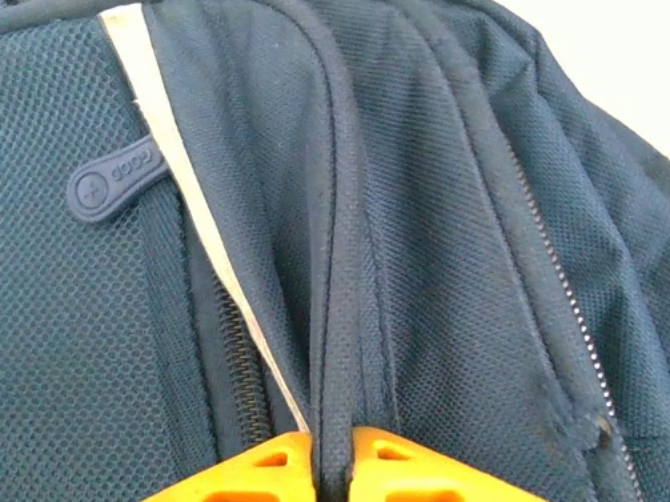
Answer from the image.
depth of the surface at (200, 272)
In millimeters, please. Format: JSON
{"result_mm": 109}

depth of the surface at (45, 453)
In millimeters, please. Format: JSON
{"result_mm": 105}

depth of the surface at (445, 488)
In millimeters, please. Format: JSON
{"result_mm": 69}

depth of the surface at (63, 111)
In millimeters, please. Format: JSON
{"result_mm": 116}

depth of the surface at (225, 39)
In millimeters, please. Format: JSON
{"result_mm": 117}

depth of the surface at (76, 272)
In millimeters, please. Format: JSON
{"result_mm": 110}

